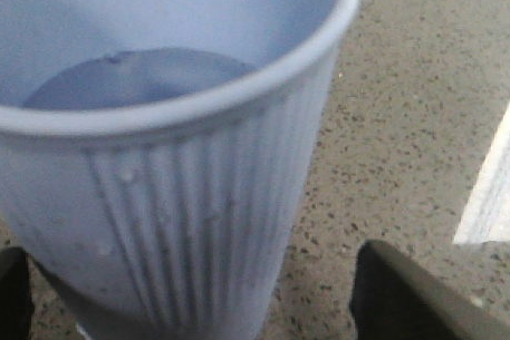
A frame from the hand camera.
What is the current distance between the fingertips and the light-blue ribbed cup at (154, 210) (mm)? 44 millimetres.
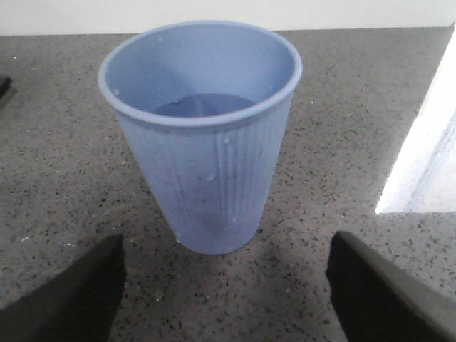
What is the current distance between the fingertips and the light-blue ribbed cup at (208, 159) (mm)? 36 millimetres.
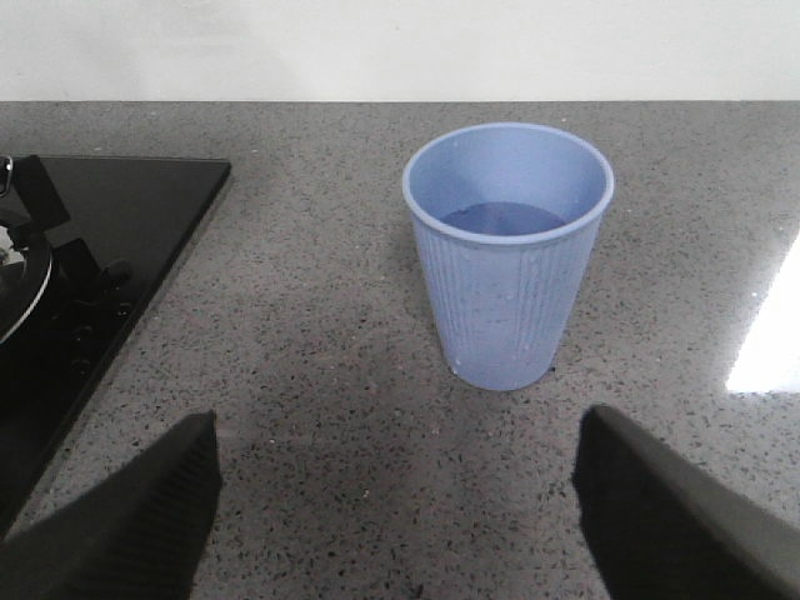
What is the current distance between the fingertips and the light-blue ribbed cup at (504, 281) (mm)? 123 millimetres.
